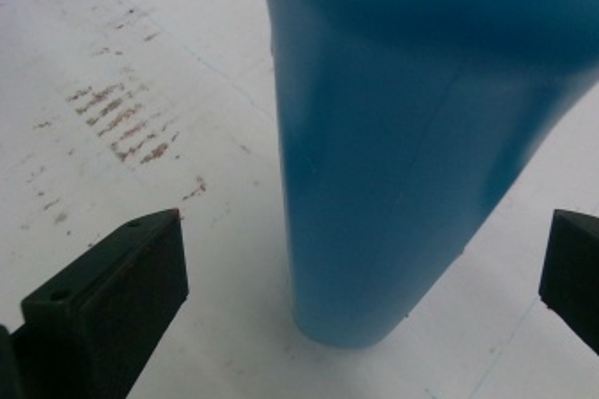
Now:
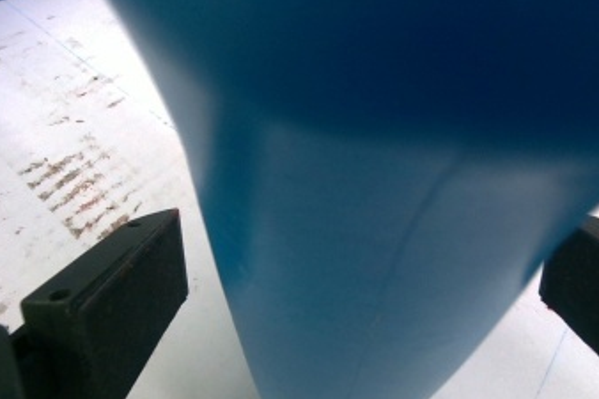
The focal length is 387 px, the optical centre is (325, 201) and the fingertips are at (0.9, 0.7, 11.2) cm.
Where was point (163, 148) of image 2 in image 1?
[197, 83]
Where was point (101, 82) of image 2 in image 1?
[137, 15]
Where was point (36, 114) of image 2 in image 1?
[78, 44]
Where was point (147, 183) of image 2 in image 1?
[183, 115]
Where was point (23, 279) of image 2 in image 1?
[79, 194]
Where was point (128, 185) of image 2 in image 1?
[166, 116]
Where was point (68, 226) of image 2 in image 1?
[114, 150]
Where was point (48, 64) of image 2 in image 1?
out of view
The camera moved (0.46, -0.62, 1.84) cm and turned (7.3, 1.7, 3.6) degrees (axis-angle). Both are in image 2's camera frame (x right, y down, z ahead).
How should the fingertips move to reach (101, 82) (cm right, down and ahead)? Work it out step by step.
Match in image 1: (137, 15)
Lens distortion: small
Corrected for the turn = (137, 15) rotated by (-7.3, -1.7, -3.6) degrees = (123, 82)
Parallax in x = 123 - 101 = 22 px
Pixels from centre = 123 - 325 = -202 px
Depth = (focal length * move right - pixels from centre * move ahead) / parallax = (387 * 0.46 - (-202) * 1.84) / 22 = (178.02 - (-371.68)) / 22 = 549.7 / 22 = 25.0 cm
Right of the camera ~ -14.6 cm
Down from the camera ~ -7.8 cm
Offset = (right, down, depth) - fingertips = (-14.6, -7.8, 25.0) - (0.9, 0.7, 11.2) = (-15.5, -8.5, 13.8) cm
Between the fingers? no
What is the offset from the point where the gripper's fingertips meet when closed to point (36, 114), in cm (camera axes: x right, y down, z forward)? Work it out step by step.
Match in image 1: (78, 44)
Lens distortion: small
Corrected for the turn = (78, 44) rotated by (-7.3, -1.7, -3.6) degrees = (64, 112)
Parallax in x = 64 - 36 = 28 px
Pixels from centre = 64 - 325 = -261 px
Depth = (focal length * move right - pixels from centre * move ahead) / parallax = (387 * 0.46 - (-261) * 1.84) / 28 = (178.02 - (-480.24)) / 28 = 658.26 / 28 = 23.5 cm
Right of the camera ~ -17.8 cm
Down from the camera ~ -5.4 cm
Offset = (right, down, depth) - fingertips = (-17.8, -5.4, 23.5) - (0.9, 0.7, 11.2) = (-18.7, -6.1, 12.3) cm
Between the fingers? no
